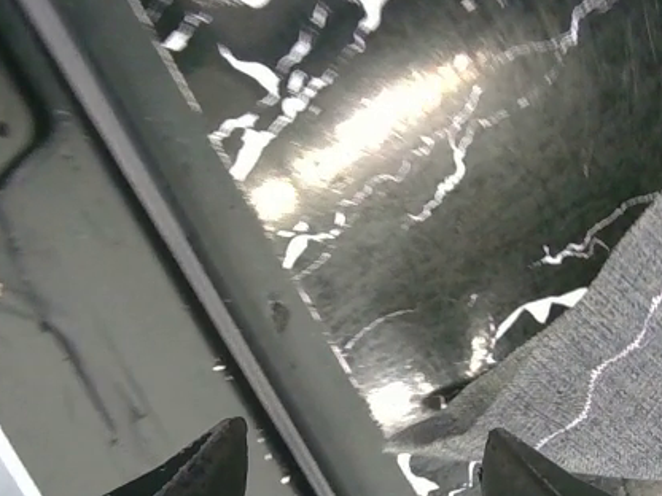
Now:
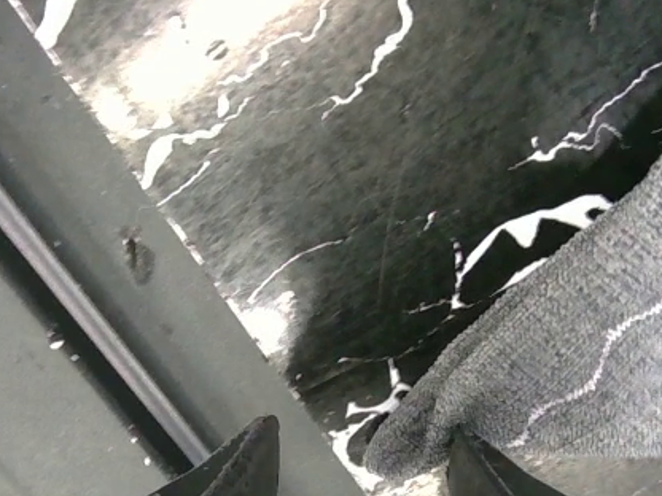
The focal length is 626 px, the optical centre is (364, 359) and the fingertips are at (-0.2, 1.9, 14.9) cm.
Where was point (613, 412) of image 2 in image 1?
[599, 436]
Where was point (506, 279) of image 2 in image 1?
[525, 342]
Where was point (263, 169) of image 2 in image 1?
[363, 259]
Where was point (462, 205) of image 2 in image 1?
[495, 291]
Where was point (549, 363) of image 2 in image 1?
[553, 399]
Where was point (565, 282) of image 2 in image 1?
[562, 334]
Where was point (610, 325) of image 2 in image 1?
[593, 366]
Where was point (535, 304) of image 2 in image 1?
[541, 353]
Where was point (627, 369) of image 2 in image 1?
[608, 400]
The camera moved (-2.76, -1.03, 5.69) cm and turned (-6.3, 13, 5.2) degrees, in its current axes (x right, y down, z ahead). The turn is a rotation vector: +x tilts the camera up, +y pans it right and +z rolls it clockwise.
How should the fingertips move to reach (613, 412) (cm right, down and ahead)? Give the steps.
Same point in image 1: (599, 436)
Lens distortion: small
Corrected for the turn = (599, 436) rotated by (6.3, -13, -5.2) degrees = (449, 350)
Disparity in x = 449 − 613 = -164 px
Pixels from centre = 449 − 364 = 85 px
Depth = (focal length × move right − pixels from centre × move ahead) / disparity = (626 × (-2.76) − 85 × 5.69) / (-164) = (-1727.76 − 483.65) / (-164) = -2211.41 / (-164) = 13.5 cm
Right of the camera = (x − centre x) × depth / focal length = (613 − 364) × 13.5 / 626 = 5.4 cm
Down from the camera = (y − centre y) × depth / focal length = (412 − 359) × 13.5 / 626 = 1.1 cm
From the fingertips = (right, down, depth) − fingertips = (5.4, 1.1, 13.5) − (-0.2, 1.9, 14.9) = (5.6, -0.8, -1.4) cm
Between the fingers? no
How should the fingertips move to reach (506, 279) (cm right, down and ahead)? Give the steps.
Same point in image 1: (525, 342)
Lens distortion: small
Corrected for the turn = (525, 342) rotated by (6.3, -13, -5.2) degrees = (375, 266)
Disparity in x = 375 − 506 = -131 px
Pixels from centre = 375 − 364 = 11 px
Depth = (focal length × move right − pixels from centre × move ahead) / disparity = (626 × (-2.76) − 11 × 5.69) / (-131) = (-1727.76 − 62.59) / (-131) = -1790.35 / (-131) = 13.7 cm
Right of the camera = (x − centre x) × depth / focal length = (506 − 364) × 13.7 / 626 = 3.1 cm
Down from the camera = (y − centre y) × depth / focal length = (279 − 359) × 13.7 / 626 = -1.8 cm
From the fingertips = (right, down, depth) − fingertips = (3.1, -1.8, 13.7) − (-0.2, 1.9, 14.9) = (3.3, -3.7, -1.2) cm
Between the fingers? no
